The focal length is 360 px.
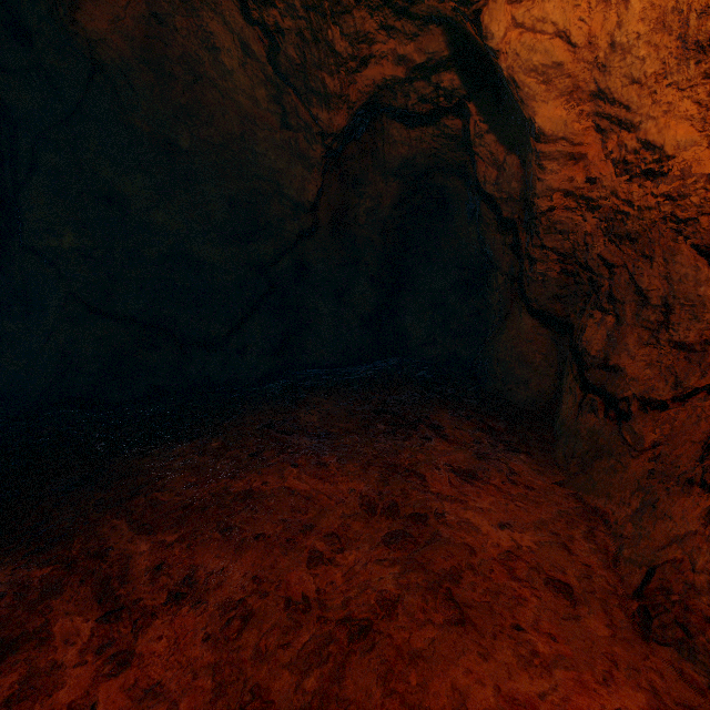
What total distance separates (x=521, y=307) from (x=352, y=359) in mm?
2524

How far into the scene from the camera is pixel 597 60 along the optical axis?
107 inches

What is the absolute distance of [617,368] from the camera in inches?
110

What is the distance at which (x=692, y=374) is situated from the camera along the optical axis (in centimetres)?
228

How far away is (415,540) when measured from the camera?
80.8 inches

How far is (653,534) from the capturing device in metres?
1.85

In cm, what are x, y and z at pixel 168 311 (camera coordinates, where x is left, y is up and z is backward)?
(262, 61, -497)

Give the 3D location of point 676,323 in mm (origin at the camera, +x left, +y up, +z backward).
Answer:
(-2271, 224, -2510)

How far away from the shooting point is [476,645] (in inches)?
55.0

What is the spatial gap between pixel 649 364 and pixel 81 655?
3.63m

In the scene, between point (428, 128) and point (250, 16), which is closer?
point (250, 16)

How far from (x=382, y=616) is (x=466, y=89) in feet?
15.7

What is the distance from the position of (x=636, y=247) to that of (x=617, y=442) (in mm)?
1582

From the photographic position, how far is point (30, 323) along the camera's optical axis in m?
4.73

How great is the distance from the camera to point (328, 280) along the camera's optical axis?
17.9 ft

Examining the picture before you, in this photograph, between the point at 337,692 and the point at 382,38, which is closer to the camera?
the point at 337,692

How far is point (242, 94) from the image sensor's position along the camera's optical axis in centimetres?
430

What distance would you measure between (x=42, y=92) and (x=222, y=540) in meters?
5.68

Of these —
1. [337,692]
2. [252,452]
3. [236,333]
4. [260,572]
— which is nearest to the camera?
[337,692]

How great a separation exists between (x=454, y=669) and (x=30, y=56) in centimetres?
664

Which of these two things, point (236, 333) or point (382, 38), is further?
point (236, 333)

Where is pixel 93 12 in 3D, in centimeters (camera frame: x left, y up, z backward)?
(256, 335, -347)

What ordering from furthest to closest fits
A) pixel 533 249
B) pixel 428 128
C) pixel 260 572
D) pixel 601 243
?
pixel 428 128, pixel 533 249, pixel 601 243, pixel 260 572
